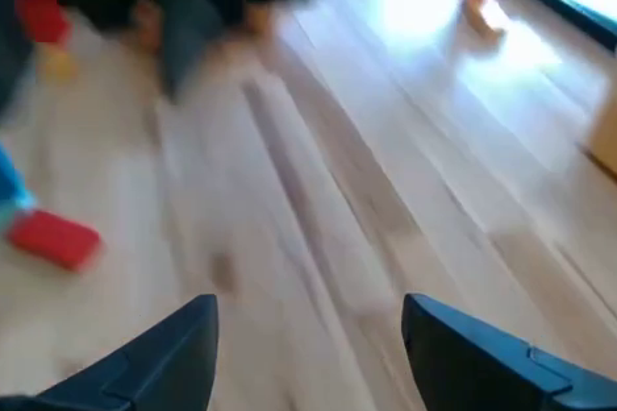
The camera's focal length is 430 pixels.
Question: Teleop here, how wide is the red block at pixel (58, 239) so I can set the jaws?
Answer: Around 0.032 m.

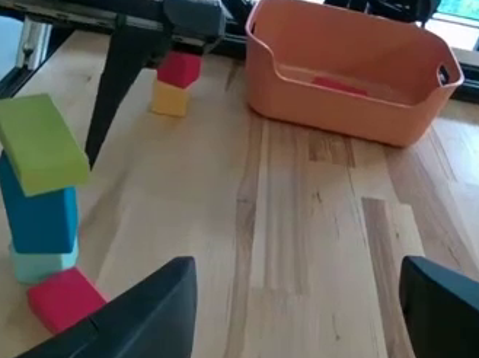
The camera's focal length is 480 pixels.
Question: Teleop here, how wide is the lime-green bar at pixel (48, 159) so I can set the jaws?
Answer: Around 0.030 m.

